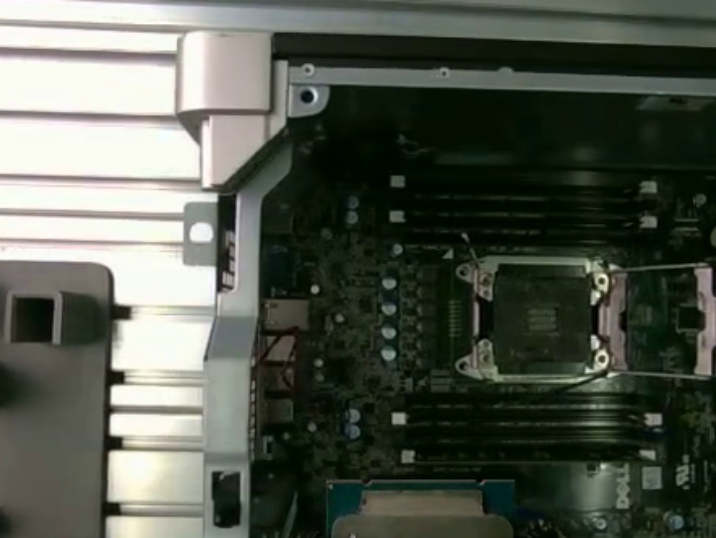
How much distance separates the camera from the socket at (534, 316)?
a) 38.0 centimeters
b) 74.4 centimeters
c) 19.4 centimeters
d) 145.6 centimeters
a
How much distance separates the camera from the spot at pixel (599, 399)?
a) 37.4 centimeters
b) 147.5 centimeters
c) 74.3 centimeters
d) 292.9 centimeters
a
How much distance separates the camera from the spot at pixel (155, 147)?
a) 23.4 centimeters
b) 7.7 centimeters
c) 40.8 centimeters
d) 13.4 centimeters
c
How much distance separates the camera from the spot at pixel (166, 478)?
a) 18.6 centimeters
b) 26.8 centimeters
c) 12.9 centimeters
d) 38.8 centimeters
d
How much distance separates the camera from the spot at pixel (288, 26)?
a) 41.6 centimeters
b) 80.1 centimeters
a
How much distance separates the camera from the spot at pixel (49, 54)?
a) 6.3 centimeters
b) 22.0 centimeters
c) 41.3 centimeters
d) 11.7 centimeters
c
